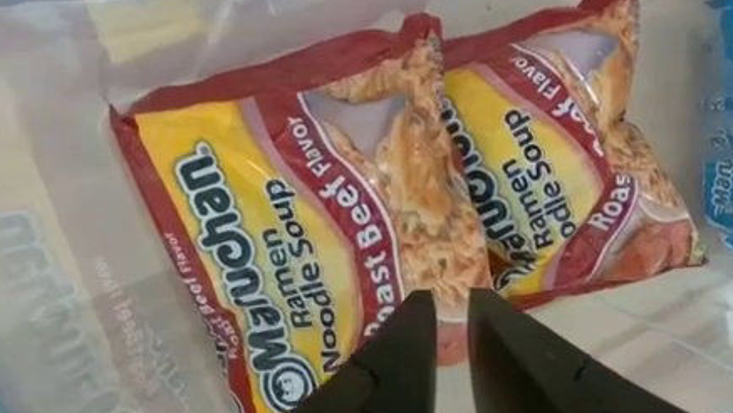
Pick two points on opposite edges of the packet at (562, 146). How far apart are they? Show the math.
True size ~ 11.7 cm
Edge pixels: (529, 18), (599, 288)
Size in pixels = sqrt((599 - 529)**2 + (288 - 18)**2) = 279 px
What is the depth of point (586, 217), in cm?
21.1
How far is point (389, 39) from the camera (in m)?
0.190
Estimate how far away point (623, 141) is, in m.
0.211
